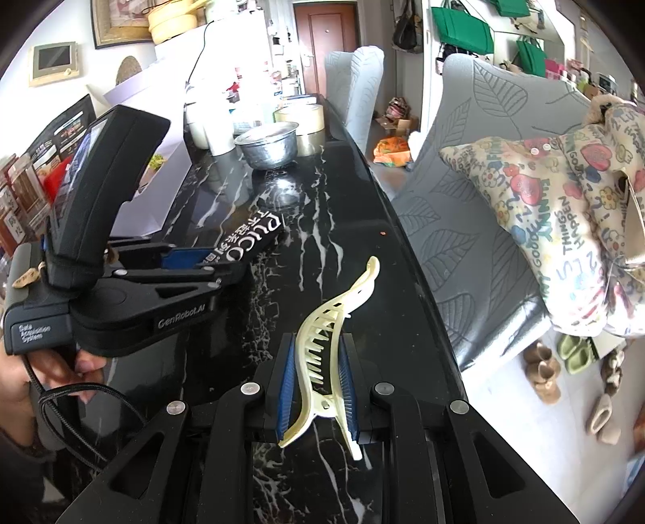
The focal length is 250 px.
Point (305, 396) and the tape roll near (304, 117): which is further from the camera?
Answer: the tape roll near (304, 117)
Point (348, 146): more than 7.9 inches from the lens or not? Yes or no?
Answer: yes
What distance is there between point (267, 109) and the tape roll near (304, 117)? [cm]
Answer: 8.9 centimetres
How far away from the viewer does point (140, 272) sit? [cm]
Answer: 11.0 centimetres
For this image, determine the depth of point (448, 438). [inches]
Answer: 2.1 inches
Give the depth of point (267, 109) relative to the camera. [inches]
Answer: 16.7 inches
